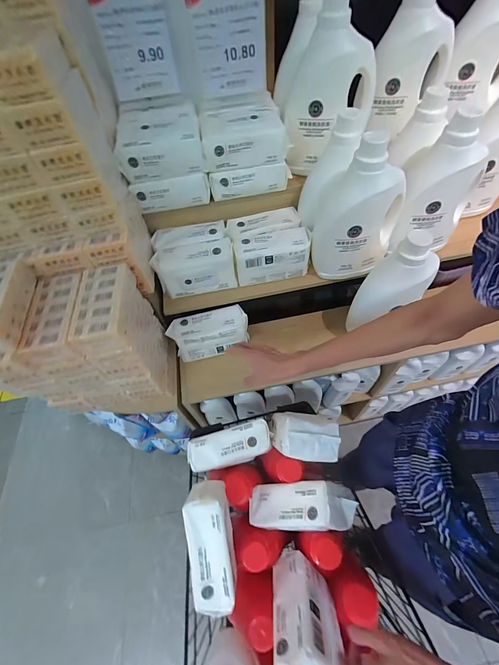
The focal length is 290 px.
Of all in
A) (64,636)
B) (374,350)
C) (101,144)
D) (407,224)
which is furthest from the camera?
(64,636)

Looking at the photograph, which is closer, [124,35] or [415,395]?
[124,35]

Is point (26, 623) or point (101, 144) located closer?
point (101, 144)

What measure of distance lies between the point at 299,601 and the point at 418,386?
0.79 m

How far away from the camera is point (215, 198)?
2.335 ft

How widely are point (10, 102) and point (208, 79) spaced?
0.43m

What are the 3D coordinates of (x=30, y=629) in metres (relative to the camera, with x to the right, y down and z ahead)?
(-0.840, 1.139, 1.106)

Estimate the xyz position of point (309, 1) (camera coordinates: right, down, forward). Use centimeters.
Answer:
(12.8, -71.1, 61.9)

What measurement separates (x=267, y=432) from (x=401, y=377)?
1.741ft

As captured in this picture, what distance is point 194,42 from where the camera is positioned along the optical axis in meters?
0.61

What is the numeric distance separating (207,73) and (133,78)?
0.555 ft

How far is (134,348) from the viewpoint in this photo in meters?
0.55

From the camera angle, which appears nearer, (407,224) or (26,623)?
(407,224)

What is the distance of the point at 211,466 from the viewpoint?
0.64m

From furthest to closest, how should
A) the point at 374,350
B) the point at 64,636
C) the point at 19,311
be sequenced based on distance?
the point at 64,636
the point at 19,311
the point at 374,350

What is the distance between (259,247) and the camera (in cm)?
68.6

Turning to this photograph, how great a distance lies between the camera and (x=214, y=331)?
74.0 cm

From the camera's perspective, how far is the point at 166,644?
3.433 ft

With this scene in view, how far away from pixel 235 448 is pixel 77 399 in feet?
1.25

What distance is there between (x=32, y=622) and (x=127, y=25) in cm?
192.7

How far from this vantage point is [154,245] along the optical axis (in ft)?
2.37

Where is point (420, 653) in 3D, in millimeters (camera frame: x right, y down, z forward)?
(209, 391, 351)

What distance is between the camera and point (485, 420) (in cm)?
31.8
